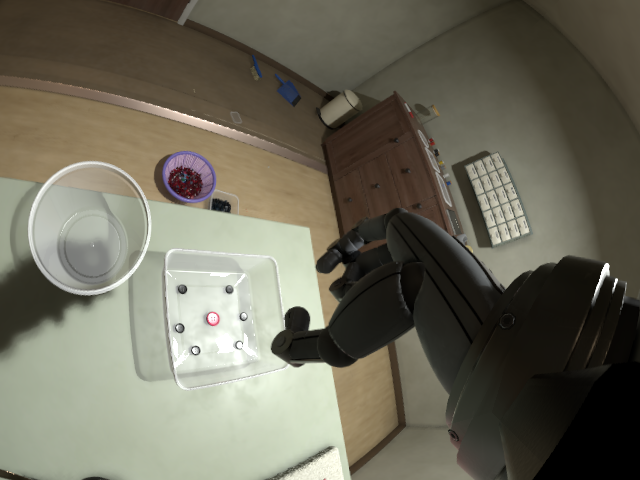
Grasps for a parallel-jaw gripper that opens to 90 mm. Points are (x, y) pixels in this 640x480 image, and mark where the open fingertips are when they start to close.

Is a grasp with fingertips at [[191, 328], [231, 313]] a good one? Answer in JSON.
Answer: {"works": true}

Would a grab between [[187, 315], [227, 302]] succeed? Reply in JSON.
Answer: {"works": false, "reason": "slips"}

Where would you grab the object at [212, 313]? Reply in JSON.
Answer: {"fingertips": [[209, 304], [214, 334]]}

